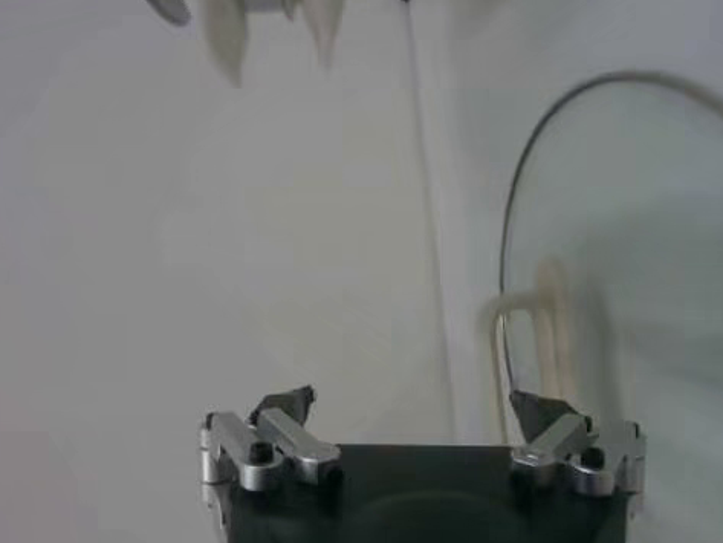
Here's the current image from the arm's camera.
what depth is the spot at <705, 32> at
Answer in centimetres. About 18.5 cm.
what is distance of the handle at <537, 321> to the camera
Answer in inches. About 14.0 in.
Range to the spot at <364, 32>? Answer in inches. About 24.3 in.
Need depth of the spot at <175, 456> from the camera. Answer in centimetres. About 63.6 cm.
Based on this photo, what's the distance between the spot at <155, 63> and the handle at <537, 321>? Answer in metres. About 0.532 m.
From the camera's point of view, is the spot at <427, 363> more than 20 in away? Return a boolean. True
